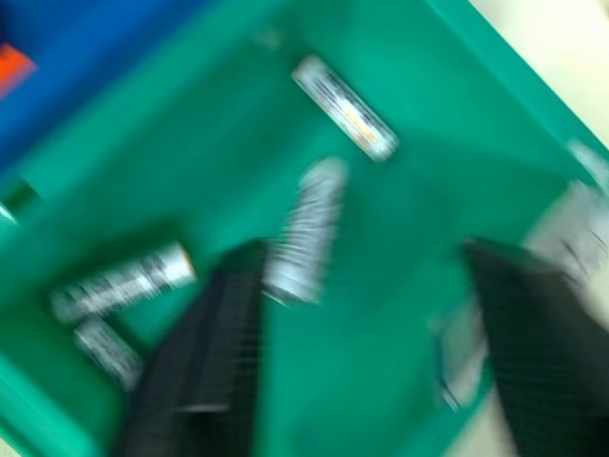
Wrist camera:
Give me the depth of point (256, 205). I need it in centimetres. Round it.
21

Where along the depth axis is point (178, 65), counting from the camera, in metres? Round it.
0.13

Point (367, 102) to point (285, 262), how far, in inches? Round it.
3

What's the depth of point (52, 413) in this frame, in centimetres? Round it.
14

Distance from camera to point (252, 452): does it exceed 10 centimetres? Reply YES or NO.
NO

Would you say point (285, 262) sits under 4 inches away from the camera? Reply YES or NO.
NO

